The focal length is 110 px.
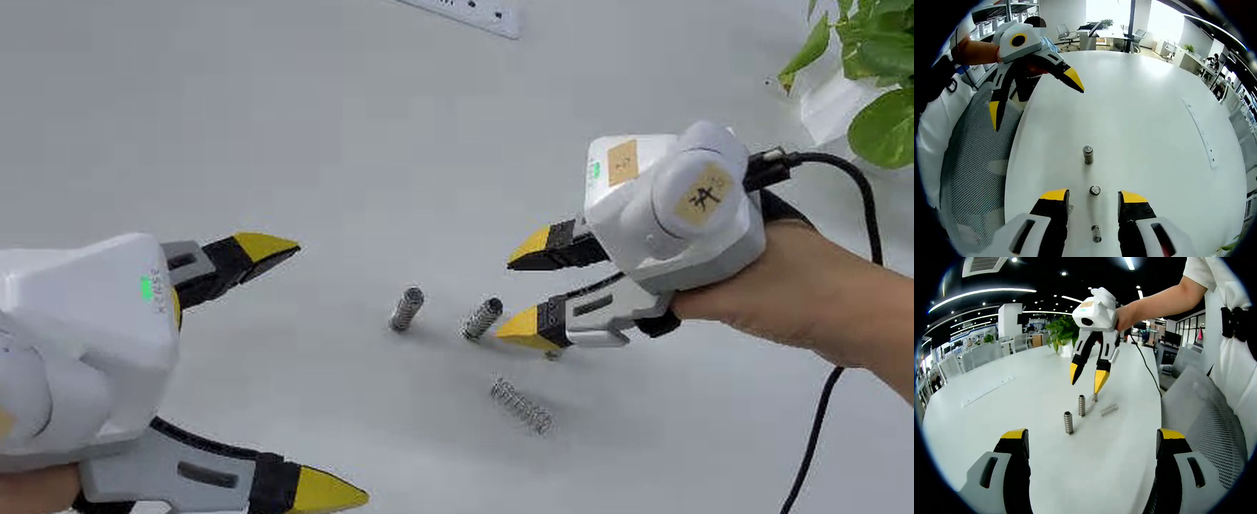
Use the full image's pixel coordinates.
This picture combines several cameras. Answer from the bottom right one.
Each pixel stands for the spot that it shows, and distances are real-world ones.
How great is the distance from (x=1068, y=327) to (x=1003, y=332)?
5685 mm

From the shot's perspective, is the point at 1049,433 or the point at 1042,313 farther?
the point at 1042,313

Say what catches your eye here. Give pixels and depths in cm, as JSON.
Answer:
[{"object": "small bare pin", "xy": [1095, 397], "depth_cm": 32.2}, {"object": "loose spring", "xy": [1108, 410], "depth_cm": 28.6}]

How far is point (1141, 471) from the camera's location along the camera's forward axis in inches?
5.54

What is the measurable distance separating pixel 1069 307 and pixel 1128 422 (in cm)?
692.3

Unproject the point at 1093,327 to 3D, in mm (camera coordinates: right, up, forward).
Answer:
(7, 107, 202)

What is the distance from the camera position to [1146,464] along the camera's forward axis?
15.3 centimetres

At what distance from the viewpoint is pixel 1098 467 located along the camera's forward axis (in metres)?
0.156

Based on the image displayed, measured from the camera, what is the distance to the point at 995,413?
23.6 centimetres

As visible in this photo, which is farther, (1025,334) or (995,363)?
(1025,334)

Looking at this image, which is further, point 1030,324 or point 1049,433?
point 1030,324

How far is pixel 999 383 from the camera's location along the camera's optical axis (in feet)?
1.286

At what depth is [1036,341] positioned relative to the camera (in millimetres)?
4193

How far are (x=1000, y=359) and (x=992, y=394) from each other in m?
0.650

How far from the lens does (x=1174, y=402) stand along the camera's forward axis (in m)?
0.268

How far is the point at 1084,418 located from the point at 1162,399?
0.283 m

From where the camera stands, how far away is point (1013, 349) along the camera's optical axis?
94.42 inches

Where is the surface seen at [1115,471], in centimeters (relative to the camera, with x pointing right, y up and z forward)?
(4.5, -15.4, 14.7)
